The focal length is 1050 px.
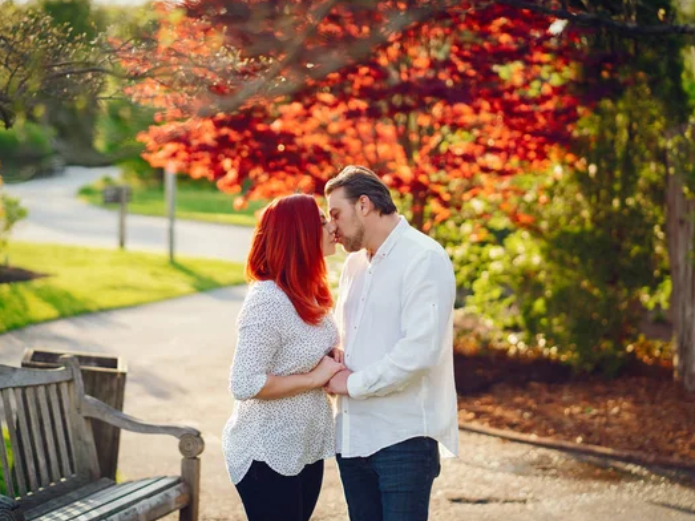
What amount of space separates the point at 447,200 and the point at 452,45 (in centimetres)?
130

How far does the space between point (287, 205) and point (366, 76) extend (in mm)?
4702

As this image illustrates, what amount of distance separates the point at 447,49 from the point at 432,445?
6.25 metres

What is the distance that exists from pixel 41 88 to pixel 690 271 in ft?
18.8

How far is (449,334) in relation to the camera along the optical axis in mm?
3709

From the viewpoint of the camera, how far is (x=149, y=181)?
3927cm

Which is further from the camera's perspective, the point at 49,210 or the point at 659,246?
the point at 49,210

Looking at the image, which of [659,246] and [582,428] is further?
[659,246]

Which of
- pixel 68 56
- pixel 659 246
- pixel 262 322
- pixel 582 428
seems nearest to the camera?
pixel 262 322

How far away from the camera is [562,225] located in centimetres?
940

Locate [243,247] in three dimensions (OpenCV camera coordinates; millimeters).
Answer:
(-2136, -260, 21636)

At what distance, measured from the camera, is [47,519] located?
14.9 ft

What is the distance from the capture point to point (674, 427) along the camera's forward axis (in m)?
7.79

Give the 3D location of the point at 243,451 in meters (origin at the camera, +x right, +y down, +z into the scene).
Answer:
(-0.36, 0.67, 3.69)

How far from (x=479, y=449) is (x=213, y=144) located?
121 inches

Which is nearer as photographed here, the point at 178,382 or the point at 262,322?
the point at 262,322

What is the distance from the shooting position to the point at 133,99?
17.1 ft

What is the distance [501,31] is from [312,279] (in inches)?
196

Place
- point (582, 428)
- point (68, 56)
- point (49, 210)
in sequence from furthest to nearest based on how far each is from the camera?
1. point (49, 210)
2. point (582, 428)
3. point (68, 56)

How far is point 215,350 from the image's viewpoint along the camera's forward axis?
1090cm

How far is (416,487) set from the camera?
3.63m

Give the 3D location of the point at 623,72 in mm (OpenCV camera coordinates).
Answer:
(2235, -1521, 8548)

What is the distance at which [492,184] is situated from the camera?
31.3ft
